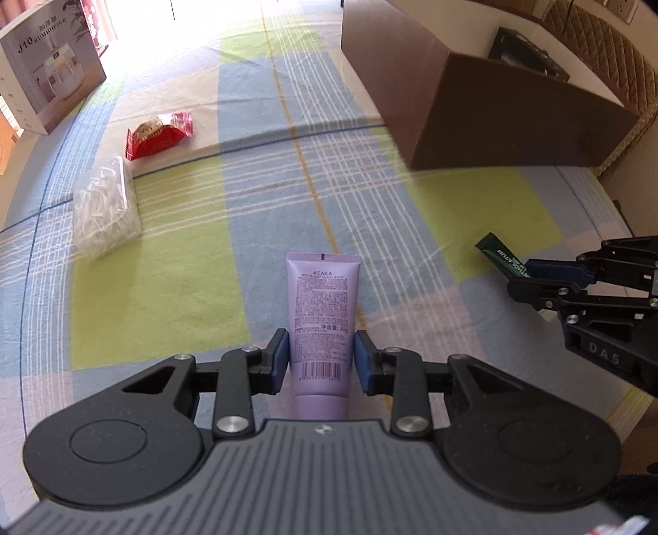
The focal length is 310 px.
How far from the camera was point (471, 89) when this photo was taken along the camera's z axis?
7.02 inches

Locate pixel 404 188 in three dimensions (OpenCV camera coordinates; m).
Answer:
(0.069, -0.062, 0.250)

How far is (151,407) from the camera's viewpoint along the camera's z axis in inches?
2.38

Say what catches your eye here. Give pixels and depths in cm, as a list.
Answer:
- purple tube (323, 316): 14.9 cm

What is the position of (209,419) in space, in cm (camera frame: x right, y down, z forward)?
(-6.7, 9.4, 15.6)

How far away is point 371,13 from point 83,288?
14.45 inches

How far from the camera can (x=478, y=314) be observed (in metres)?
0.20

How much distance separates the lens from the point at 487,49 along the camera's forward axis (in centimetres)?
36.4

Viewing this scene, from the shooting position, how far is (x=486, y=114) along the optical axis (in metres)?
0.20

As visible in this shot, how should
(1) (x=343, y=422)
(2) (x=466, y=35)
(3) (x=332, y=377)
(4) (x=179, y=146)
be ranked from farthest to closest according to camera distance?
(2) (x=466, y=35) → (4) (x=179, y=146) → (3) (x=332, y=377) → (1) (x=343, y=422)

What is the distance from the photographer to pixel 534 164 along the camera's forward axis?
0.28 metres

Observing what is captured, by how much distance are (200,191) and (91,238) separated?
0.10 metres

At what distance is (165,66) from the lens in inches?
13.22

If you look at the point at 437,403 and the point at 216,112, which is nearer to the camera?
the point at 437,403

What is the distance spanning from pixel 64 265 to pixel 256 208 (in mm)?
187

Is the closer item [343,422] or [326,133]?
[343,422]

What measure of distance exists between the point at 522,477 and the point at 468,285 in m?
0.19

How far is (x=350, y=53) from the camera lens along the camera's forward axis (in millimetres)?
325
